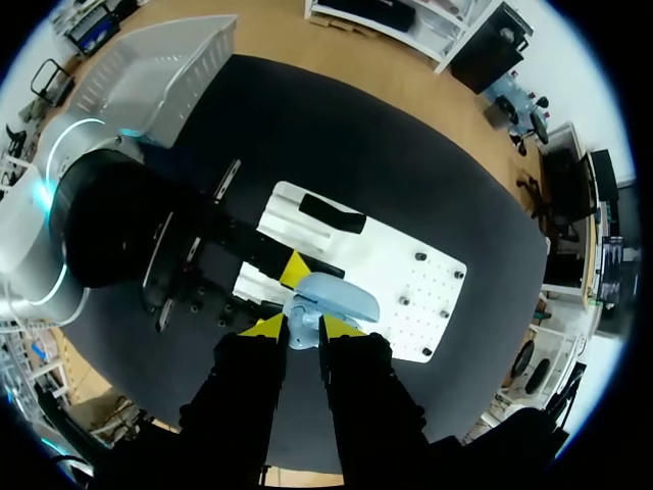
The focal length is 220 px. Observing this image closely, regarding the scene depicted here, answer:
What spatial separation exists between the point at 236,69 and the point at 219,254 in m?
0.284

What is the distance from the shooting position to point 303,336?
120 mm

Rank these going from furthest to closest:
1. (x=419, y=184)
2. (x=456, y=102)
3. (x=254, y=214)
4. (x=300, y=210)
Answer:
(x=456, y=102) → (x=419, y=184) → (x=254, y=214) → (x=300, y=210)

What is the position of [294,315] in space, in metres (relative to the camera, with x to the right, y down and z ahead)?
(-0.011, 0.045, 0.119)

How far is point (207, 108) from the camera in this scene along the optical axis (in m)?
0.240

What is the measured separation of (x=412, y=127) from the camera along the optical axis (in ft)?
0.887

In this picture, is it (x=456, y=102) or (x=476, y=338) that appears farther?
(x=456, y=102)

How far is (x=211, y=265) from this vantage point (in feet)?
0.770

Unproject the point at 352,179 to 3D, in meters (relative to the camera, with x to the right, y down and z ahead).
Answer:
(0.049, -0.073, 0.257)

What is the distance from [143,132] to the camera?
6.34 inches

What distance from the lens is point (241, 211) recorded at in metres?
0.242

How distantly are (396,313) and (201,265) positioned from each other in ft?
0.820

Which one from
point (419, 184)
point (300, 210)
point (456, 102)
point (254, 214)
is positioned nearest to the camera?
point (300, 210)

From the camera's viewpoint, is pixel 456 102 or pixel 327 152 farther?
pixel 456 102

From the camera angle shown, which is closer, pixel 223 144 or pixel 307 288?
pixel 307 288

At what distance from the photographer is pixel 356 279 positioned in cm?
24.8

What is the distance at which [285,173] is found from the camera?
248 millimetres

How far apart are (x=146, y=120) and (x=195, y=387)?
1.166 ft

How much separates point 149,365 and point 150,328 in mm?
74

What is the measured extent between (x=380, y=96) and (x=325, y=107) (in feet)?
3.755

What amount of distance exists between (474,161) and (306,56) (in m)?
1.346

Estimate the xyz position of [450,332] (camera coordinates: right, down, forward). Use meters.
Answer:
(0.217, 0.148, 0.267)

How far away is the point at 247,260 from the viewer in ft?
0.398
